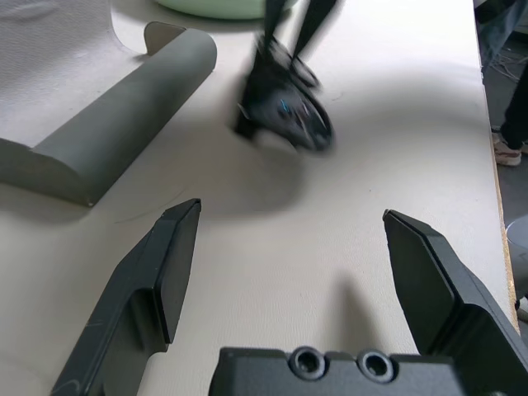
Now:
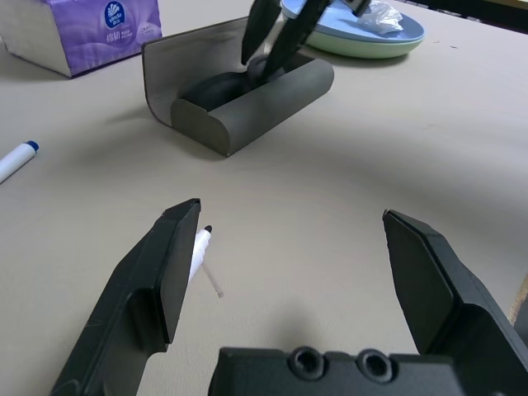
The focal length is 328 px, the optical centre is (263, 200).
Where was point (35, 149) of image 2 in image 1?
out of view
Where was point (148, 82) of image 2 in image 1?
out of view
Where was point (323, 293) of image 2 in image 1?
hidden
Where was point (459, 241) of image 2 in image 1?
hidden
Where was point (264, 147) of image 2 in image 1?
[149, 172]
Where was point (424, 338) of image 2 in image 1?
on the gripper
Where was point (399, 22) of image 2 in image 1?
out of view
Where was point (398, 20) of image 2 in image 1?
out of view
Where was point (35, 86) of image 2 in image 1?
out of view
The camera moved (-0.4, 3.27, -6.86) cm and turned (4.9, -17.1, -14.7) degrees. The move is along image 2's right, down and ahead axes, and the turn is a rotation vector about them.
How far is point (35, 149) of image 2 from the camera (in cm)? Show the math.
In image 1: out of view, so can't triangulate
Depth by eye ≈ 21.4 cm
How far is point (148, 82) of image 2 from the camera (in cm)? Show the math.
In image 1: out of view, so can't triangulate
Depth by eye ≈ 24.4 cm
